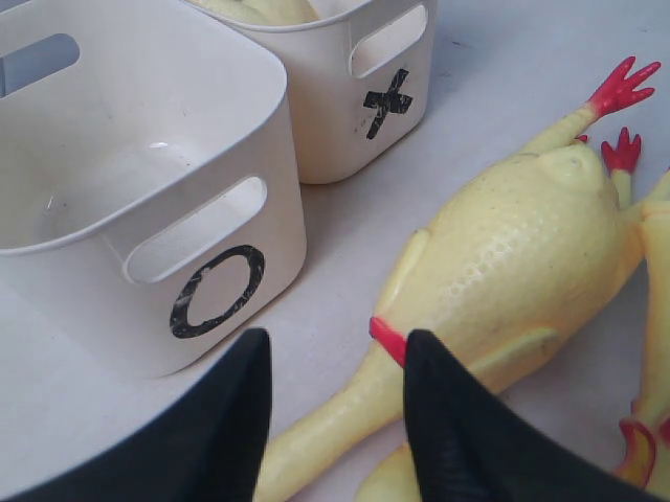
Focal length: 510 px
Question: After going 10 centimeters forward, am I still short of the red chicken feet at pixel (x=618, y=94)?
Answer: Yes.

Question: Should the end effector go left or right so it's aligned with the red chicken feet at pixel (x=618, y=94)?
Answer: Right.

